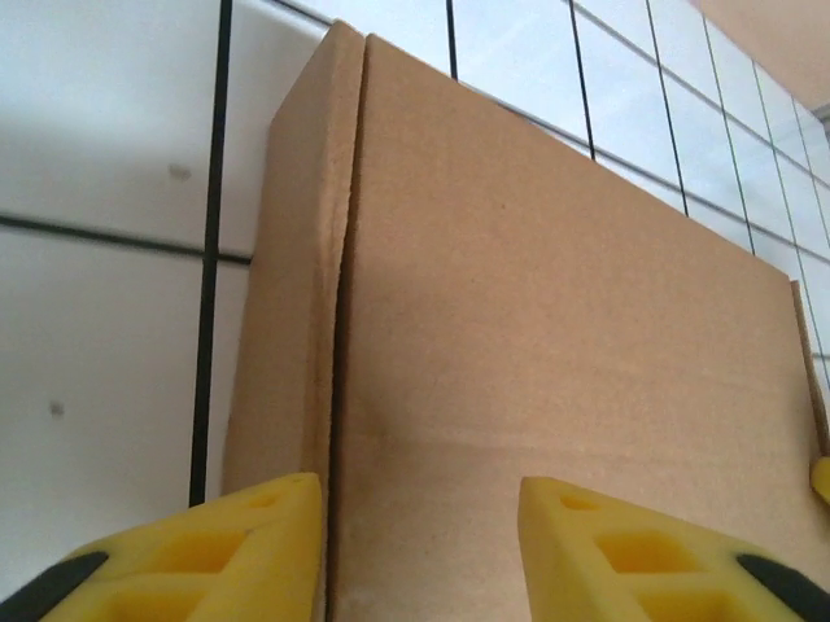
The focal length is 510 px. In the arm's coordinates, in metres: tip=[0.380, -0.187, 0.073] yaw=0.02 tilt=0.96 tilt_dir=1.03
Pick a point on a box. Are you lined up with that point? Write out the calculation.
Box: pixel (545, 324)
Spot straight below the gripper: (361, 497)
Offset right in the image ~ 0.063 m
Offset up in the image ~ 0.049 m
Image right, in the arm's axes = (cos(yaw), sin(yaw)) = (cos(0.02), sin(0.02)) = (1.000, 0.020)
Image up, in the arm's axes = (-sin(yaw), cos(yaw)) = (-0.020, 1.000)
Move = offset right * image right + offset up * image up = 0.063 * (1.000, 0.020) + 0.049 * (-0.020, 1.000) = (0.062, 0.050) m
Target = tip + move = (0.380, -0.187) + (0.062, 0.050) = (0.442, -0.137) m
Distance to move = sqrt(0.062**2 + 0.050**2) = 0.080 m
Lined up (within 0.02 m)? 0.080 >= 0.02, so no
